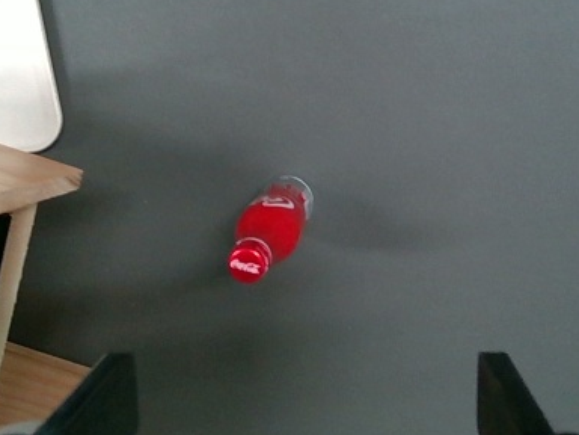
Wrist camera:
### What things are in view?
A small bottle, part of a wooden structure, a pale rounded-corner object and two dark gripper fingers on a grey surface.

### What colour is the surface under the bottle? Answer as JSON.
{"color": "grey"}

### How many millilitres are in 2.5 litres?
There are 2,500 millilitres in 2.5 litres.

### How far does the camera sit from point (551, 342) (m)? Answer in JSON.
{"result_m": 0.600}

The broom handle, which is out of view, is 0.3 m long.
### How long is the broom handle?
0.3 m

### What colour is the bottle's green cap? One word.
Red

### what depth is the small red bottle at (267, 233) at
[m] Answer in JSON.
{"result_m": 0.445}

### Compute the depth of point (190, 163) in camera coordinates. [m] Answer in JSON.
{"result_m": 0.594}

